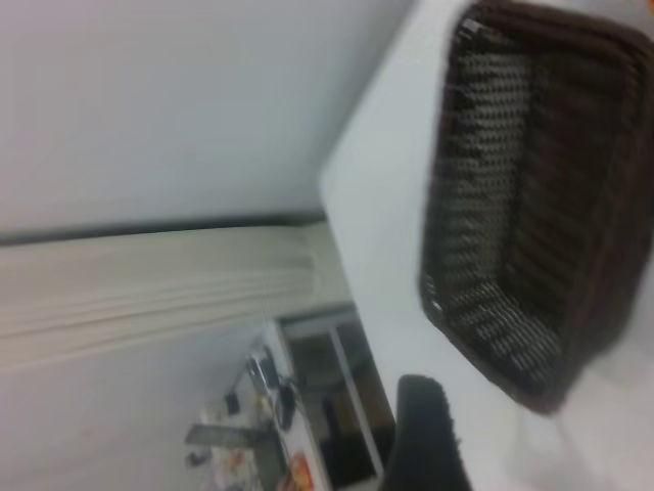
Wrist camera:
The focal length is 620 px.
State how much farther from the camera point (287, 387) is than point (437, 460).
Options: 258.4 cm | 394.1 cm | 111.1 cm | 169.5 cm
111.1 cm

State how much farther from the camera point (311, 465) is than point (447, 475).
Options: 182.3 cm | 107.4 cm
107.4 cm

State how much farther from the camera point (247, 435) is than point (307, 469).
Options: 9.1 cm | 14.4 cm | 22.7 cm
22.7 cm

